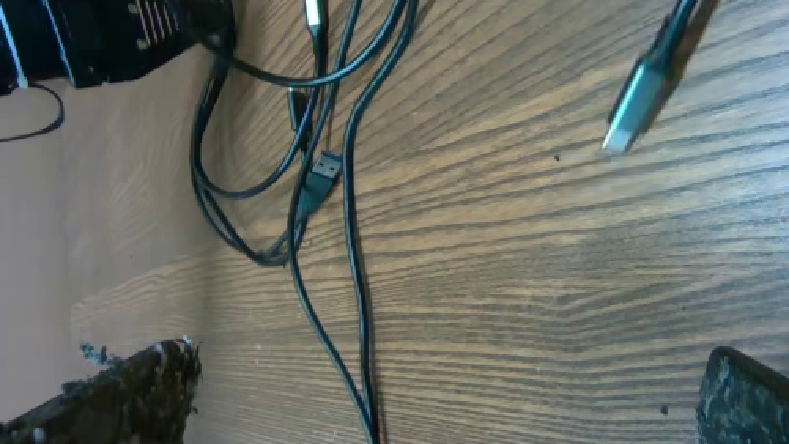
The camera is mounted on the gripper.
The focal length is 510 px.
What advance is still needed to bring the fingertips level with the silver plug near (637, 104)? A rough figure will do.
83 mm
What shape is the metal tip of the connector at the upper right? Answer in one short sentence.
The metal tip is a flat rectangle with rounded corners.
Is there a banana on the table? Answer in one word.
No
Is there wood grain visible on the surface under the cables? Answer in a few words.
Yes, there is.
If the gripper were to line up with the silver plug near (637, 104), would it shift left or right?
right
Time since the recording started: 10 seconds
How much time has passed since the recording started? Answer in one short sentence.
10 seconds have passed since the recording started.
